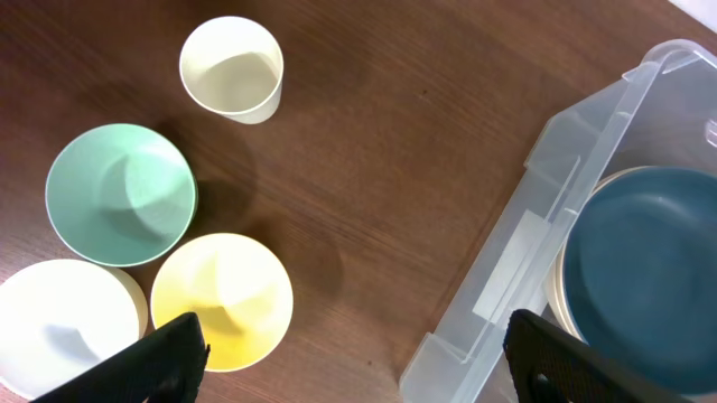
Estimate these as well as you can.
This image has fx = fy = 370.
right or left: where does the white bowl at (73,302) have to go to get to the yellow bowl at (222,279)? right
State whether the green cup appears to the left or right of the gripper in the photo. left
To get to the yellow bowl at (222,279) in this view, which way must the container at (643,123) slide, left or right? left
To head to the green cup, should the container at (643,123) move down or up in the image? down
On the screen, to get to the yellow bowl at (222,279), which vertical direction does the green cup need to take? down
